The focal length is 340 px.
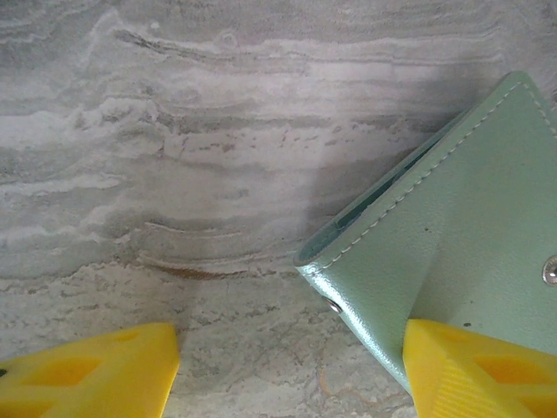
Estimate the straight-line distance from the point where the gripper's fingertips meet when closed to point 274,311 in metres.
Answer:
0.009

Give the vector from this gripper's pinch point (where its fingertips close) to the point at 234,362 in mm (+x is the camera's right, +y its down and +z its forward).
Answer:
(-15, 9, 6)

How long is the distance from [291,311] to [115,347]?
1.86 inches

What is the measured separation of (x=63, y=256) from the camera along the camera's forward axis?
0.08 meters

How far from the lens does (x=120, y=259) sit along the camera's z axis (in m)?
0.09

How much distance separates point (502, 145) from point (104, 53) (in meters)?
0.10

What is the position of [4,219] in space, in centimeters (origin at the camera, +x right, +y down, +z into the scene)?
(-6.4, 0.2, 7.8)

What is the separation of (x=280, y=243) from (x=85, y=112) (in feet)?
0.19

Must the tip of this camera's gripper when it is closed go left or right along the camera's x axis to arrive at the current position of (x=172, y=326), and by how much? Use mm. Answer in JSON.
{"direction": "left", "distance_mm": 31}

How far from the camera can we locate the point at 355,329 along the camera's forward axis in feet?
0.30

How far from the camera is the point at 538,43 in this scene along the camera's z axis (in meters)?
0.10

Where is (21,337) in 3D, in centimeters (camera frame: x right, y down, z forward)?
(-6.4, 3.2, 8.3)

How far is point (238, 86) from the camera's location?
0.09m

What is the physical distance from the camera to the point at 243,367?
100 millimetres

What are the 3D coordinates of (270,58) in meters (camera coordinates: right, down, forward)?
(-0.003, -0.038, 0.086)

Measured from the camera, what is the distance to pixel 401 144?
9.9 centimetres

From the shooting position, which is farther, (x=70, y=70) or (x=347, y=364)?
(x=347, y=364)

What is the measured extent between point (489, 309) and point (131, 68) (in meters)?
0.11

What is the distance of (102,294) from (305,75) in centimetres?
7.7

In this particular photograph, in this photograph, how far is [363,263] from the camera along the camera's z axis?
0.275 feet

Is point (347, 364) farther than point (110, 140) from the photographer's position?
Yes

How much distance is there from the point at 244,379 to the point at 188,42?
0.09m

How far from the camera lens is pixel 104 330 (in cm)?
8.8

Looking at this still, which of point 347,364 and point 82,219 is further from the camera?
point 347,364
